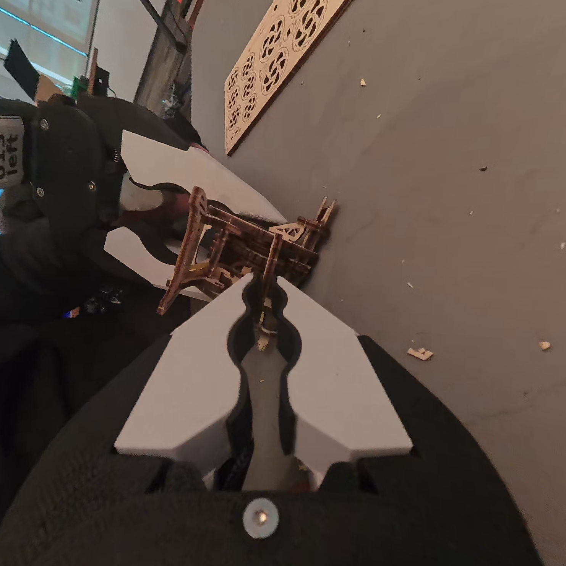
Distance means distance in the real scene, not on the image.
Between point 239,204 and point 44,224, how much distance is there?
0.932ft

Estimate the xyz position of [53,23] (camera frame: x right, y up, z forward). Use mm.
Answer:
(-2966, 3296, 4052)

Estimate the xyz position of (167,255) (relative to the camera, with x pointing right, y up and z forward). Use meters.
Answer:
(-0.075, 0.016, 0.195)

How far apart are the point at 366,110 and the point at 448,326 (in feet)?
0.378

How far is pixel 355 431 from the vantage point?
66 mm

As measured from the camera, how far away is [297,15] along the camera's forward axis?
0.229 meters

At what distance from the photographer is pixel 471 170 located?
4.62 inches

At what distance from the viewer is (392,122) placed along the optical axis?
14.9cm

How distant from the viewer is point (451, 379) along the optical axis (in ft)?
0.347

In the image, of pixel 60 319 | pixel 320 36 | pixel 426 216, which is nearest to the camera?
pixel 426 216

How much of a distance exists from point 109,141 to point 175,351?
0.150 meters

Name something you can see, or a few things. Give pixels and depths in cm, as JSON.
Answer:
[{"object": "perforated wooden parts sheet", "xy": [295, 34], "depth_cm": 22.6}]

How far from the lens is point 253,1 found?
1.003 ft

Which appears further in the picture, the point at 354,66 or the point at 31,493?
the point at 354,66

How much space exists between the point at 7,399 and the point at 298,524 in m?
0.316

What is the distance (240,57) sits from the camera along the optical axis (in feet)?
0.978

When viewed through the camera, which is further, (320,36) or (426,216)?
(320,36)

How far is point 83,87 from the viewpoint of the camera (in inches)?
101.23
